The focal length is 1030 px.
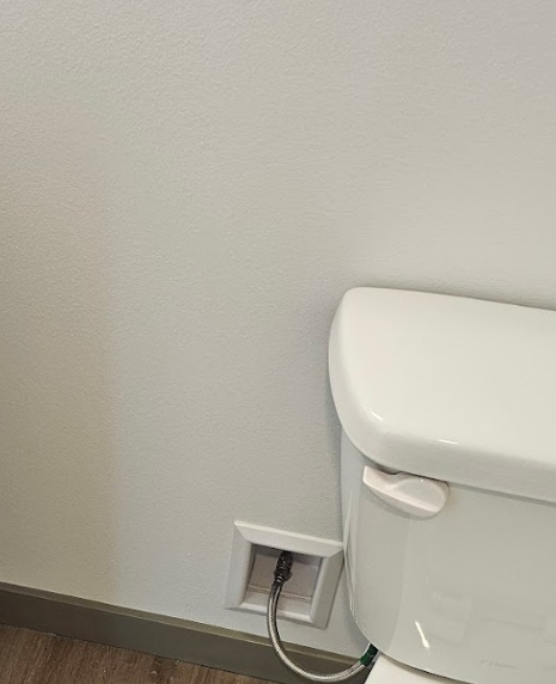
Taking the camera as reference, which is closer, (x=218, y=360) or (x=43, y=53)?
(x=43, y=53)

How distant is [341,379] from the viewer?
0.89 metres

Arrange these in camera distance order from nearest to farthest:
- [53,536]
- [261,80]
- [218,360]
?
1. [261,80]
2. [218,360]
3. [53,536]

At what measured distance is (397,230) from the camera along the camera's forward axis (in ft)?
3.12

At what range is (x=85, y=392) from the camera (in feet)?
3.69

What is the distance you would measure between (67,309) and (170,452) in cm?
21

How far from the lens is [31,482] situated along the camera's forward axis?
4.05 ft

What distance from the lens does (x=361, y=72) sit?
87cm

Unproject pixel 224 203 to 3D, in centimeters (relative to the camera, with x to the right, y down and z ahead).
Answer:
(-5, -12, 96)

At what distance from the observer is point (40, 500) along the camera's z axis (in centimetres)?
125

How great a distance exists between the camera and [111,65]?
35.0 inches

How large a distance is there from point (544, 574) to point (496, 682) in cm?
16

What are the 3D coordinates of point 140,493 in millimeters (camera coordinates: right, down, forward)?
(-164, 180, 1211)

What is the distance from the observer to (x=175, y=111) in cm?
91

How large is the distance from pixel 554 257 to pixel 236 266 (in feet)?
0.94

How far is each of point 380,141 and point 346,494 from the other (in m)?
0.32

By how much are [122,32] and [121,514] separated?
592mm

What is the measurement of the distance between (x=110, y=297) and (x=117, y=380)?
11 cm

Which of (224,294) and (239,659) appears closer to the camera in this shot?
(224,294)

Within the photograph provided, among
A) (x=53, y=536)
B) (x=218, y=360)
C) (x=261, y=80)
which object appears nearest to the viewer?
(x=261, y=80)

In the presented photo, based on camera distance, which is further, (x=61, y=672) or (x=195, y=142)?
(x=61, y=672)

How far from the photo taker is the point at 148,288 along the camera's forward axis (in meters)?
1.02

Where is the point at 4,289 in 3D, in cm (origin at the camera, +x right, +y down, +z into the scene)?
(-28, -5, 105)
